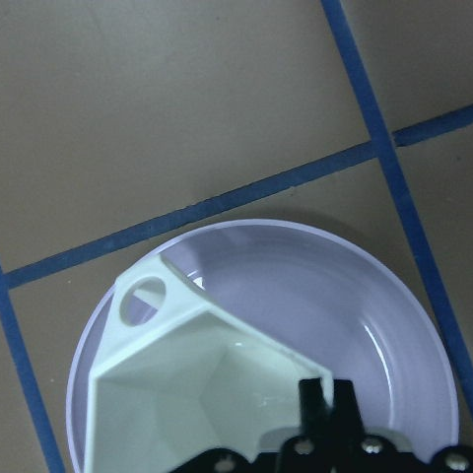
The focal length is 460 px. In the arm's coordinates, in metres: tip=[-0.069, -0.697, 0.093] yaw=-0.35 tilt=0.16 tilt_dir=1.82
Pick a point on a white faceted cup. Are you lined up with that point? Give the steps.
White faceted cup: at (184, 394)
Going straight down, the gripper lands at: (333, 349)
Gap right in the image ≈ -0.066 m
Gap up in the image ≈ -0.010 m
Image right, in the arm's axes = (cos(yaw), sin(yaw)) = (cos(-0.35), sin(-0.35)) = (0.939, -0.343)
Image up, in the arm's axes = (-sin(yaw), cos(yaw)) = (0.343, 0.939)
Move = gap right * image right + gap up * image up = -0.066 * (0.939, -0.343) + (-0.010) * (0.343, 0.939) = (-0.065, 0.013) m
New position = tip + move = (-0.069, -0.697) + (-0.065, 0.013) = (-0.134, -0.684) m
Distance to move = sqrt((-0.065)^2 + 0.013^2) = 0.066 m
Lined up (within 0.02 m)? 0.066 >= 0.02, so no
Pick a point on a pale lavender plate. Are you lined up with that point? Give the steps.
Pale lavender plate: at (371, 315)
Going straight down, the gripper lands at: (333, 349)
Gap right in the image ≈ 0.021 m
Gap up in the image ≈ 0.019 m
Image right, in the arm's axes = (cos(yaw), sin(yaw)) = (cos(-0.35), sin(-0.35)) = (0.939, -0.343)
Image up, in the arm's axes = (-sin(yaw), cos(yaw)) = (0.343, 0.939)
Move = gap right * image right + gap up * image up = 0.021 * (0.939, -0.343) + 0.019 * (0.343, 0.939) = (0.026, 0.011) m
New position = tip + move = (-0.069, -0.697) + (0.026, 0.011) = (-0.043, -0.686) m
Distance to move = sqrt(0.026^2 + 0.011^2) = 0.028 m
Lined up (within 0.02 m)? 0.028 >= 0.02, so no
